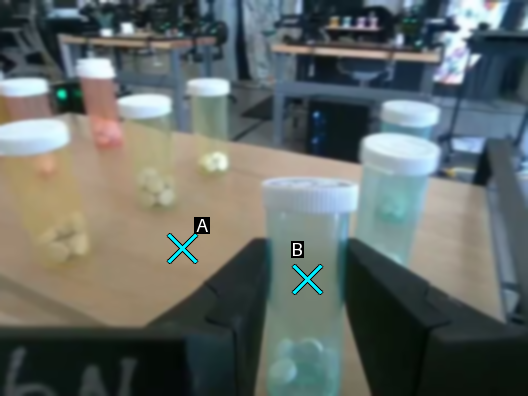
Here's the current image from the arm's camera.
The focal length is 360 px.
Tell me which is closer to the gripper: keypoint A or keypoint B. keypoint B
